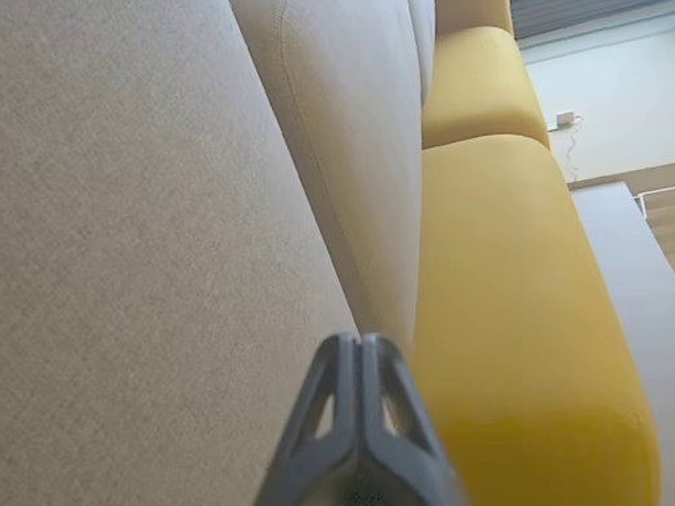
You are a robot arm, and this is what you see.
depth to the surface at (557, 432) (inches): 34.5
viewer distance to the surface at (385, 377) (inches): 3.8
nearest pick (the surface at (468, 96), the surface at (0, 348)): surface at (0, 348)
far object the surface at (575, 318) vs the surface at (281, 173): surface at (575, 318)
